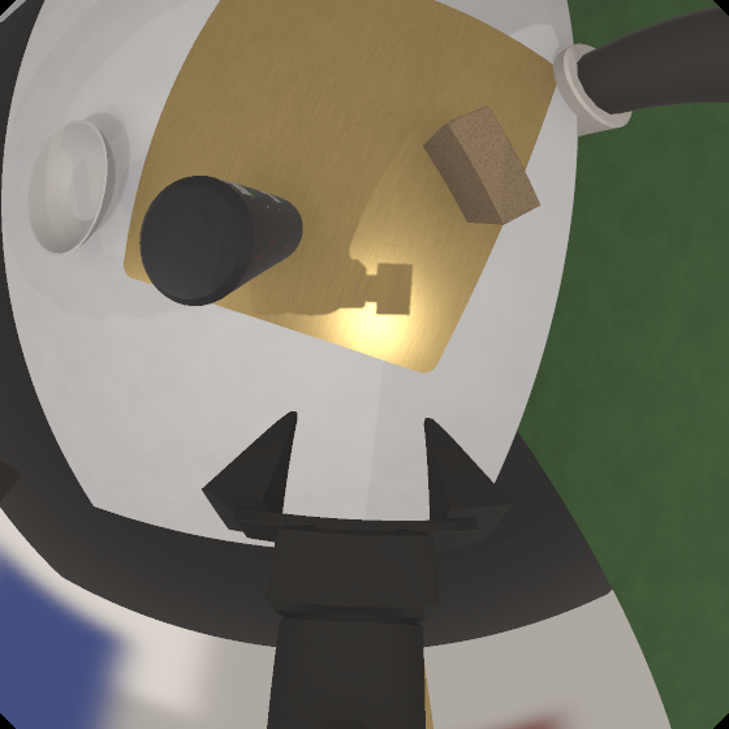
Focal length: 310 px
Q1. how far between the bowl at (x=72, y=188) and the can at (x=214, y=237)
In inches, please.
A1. 10.6

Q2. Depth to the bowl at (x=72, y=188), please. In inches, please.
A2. 6.8

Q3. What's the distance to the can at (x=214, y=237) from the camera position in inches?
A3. 3.9

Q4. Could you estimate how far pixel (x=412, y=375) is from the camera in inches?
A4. 11.1

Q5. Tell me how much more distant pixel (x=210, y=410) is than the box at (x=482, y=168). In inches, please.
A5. 5.5

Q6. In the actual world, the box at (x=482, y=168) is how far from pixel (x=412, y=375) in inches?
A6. 7.2

